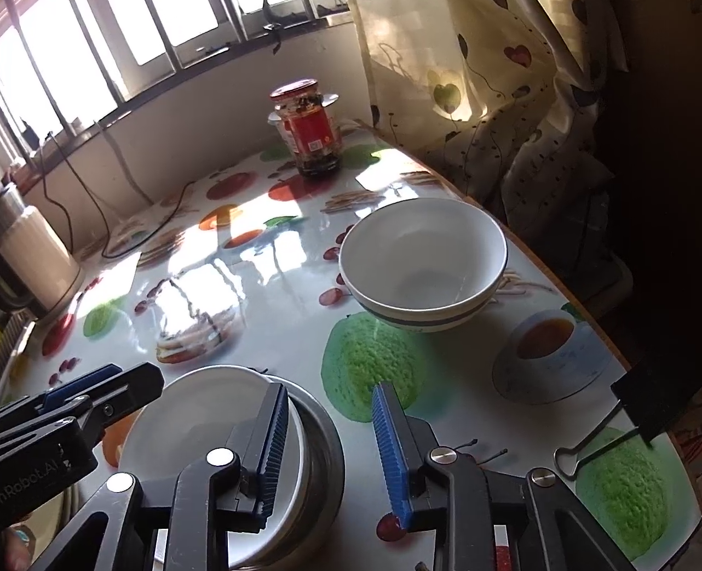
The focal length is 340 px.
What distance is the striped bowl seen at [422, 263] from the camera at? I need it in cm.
around 25.3 cm

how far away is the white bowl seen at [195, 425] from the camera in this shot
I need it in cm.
around 15.8 cm

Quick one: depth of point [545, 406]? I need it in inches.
around 6.9 in

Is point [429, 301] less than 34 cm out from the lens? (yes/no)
yes

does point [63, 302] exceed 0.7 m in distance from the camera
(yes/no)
no

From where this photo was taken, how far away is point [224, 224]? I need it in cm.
around 43.1 cm

